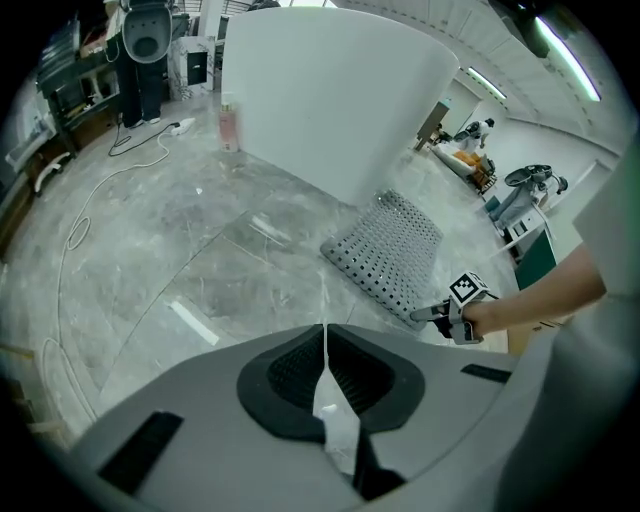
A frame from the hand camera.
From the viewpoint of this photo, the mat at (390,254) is 19.3 inches away.
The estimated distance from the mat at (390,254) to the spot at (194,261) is 22.9 inches.
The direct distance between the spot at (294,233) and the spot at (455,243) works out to 36.3 inches.
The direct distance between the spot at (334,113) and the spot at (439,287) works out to 27.9 inches.
